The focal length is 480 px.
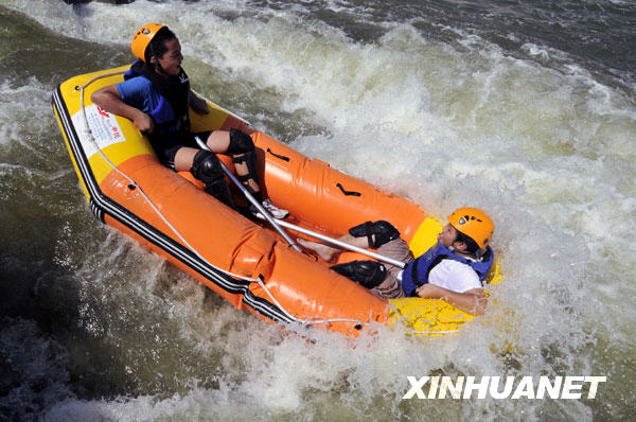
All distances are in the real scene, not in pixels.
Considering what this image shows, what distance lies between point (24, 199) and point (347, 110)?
3.88 meters

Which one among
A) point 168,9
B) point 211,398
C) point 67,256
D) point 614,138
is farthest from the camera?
point 168,9

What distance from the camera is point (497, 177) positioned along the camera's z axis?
16.9 feet

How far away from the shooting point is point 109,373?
3.18 meters

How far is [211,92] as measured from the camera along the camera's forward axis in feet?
21.1

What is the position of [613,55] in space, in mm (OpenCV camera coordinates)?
(4377, -2303, 7070)

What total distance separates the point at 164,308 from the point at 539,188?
3849mm

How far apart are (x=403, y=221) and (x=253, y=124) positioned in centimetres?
279

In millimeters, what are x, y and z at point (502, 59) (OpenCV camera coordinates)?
(2606, -2128, 6719)

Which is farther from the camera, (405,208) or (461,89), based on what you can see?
(461,89)

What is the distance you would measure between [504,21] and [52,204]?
7439mm

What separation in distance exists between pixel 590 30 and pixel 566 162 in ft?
13.0

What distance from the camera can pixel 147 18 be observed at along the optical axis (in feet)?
26.3

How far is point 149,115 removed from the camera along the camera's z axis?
11.7 feet

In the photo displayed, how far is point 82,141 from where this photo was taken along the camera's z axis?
3623 mm

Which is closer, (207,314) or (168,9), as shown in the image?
(207,314)

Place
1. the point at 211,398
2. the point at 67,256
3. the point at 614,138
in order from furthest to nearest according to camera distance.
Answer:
the point at 614,138, the point at 67,256, the point at 211,398

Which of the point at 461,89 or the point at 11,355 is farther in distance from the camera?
the point at 461,89

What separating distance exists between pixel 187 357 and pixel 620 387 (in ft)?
9.98

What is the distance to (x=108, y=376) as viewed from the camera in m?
3.17

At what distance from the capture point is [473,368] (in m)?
3.17

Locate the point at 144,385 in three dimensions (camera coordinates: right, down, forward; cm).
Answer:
(-115, 116, 317)

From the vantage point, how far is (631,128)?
548 centimetres
